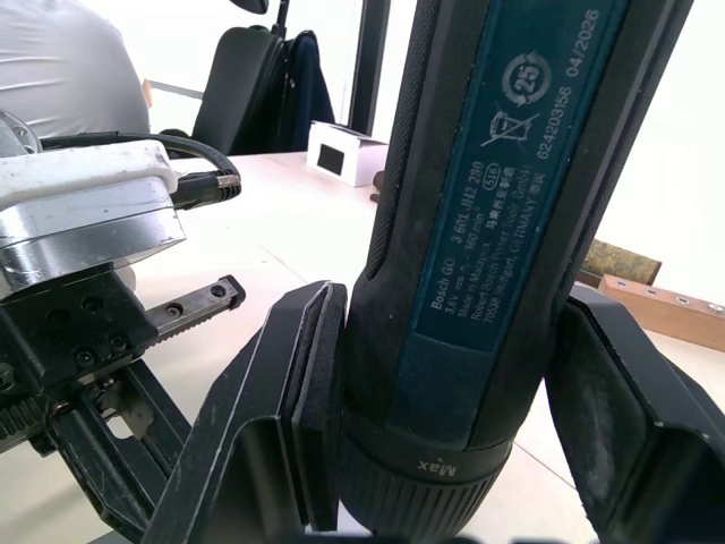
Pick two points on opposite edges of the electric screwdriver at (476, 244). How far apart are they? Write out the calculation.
Real size ≈ 3.3 cm
Edges: (378, 206), (572, 283)
Size in the image = √((572 − 378)² + (283 − 206)²) = 209 px
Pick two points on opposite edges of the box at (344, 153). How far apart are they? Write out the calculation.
Real size ≈ 7.9 cm
Edges: (335, 178), (353, 131)
Size in the image = √((353 − 335)² + (178 − 131)²) = 50 px
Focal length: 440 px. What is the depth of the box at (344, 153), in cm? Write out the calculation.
Depth = focal length × real size / size in the image = 440 × 7.9 / 50 = 69.5 cm
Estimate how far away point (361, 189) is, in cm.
66.8
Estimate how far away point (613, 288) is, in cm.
45.6
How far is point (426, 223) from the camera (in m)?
0.07
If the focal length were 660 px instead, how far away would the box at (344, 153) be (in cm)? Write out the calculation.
Depth = focal length × real size / size in the image = 660 × 7.9 / 50 = 104.3 cm
